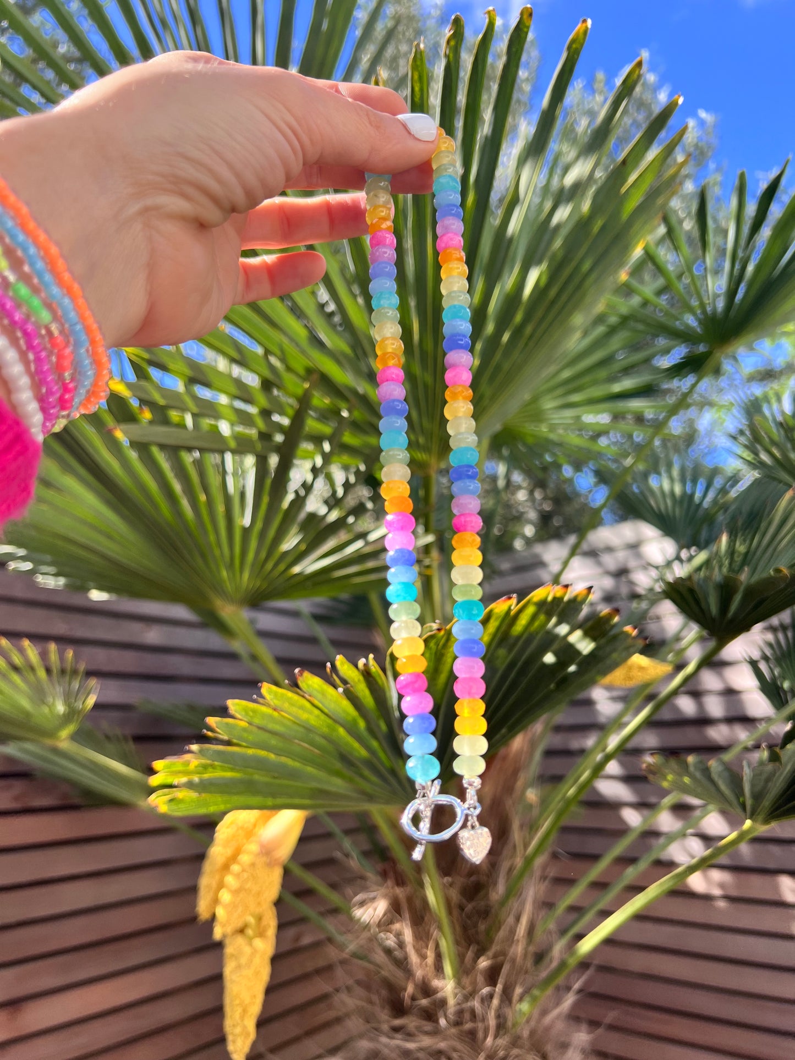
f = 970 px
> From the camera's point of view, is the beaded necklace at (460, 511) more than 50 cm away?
nope
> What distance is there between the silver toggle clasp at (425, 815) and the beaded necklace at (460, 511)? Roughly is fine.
~9 cm
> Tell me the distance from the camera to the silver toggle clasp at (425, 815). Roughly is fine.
~28 cm
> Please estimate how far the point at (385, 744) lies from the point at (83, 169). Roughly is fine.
~20 cm
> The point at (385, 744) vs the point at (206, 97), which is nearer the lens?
the point at (206, 97)
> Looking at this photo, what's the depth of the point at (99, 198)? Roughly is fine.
~24 cm
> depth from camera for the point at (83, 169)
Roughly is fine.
~23 cm
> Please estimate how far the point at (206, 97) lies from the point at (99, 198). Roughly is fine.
~4 cm
